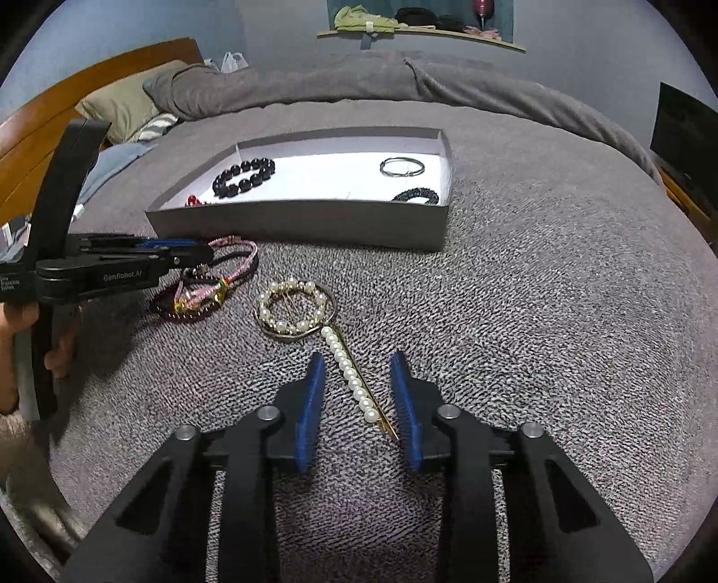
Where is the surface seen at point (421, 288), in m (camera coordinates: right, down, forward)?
(0.037, -0.003, 0.155)

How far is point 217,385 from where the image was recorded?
0.121 m

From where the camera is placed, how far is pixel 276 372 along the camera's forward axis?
0.412 feet

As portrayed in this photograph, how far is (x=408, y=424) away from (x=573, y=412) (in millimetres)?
95

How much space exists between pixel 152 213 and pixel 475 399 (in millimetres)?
308

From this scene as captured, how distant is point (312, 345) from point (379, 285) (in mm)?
53

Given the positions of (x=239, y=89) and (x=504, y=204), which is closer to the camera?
(x=504, y=204)

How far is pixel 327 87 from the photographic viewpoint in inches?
23.86

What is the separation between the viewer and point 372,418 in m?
0.105

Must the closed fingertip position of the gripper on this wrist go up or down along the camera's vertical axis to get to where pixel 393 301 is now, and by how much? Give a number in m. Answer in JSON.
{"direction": "up", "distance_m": 0.033}

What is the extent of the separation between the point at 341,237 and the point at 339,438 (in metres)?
0.130

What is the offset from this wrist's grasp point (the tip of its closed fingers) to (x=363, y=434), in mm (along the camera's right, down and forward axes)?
(2, 21, -26)

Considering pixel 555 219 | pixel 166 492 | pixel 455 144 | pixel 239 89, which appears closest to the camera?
pixel 166 492

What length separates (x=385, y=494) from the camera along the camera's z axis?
9.1cm

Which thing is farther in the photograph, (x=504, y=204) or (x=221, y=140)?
(x=221, y=140)

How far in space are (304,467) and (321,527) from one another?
53 millimetres

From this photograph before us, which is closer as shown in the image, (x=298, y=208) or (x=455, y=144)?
(x=298, y=208)

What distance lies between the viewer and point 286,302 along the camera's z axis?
0.159 meters

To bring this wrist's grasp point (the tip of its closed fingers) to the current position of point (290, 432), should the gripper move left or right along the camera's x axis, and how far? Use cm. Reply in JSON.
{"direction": "left", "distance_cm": 2.0}

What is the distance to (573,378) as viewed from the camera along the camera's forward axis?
0.104m

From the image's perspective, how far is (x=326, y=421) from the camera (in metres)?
0.107

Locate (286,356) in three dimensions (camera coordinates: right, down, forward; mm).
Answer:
(-34, 31, 132)

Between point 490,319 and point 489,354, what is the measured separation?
2.2 cm

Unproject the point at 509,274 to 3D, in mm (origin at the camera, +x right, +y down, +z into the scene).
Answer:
(97, -13, 156)

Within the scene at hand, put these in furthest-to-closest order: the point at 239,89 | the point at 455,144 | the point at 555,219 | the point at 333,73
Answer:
the point at 239,89 → the point at 333,73 → the point at 455,144 → the point at 555,219

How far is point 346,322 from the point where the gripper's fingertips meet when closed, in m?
0.027

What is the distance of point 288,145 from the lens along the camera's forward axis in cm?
32.7
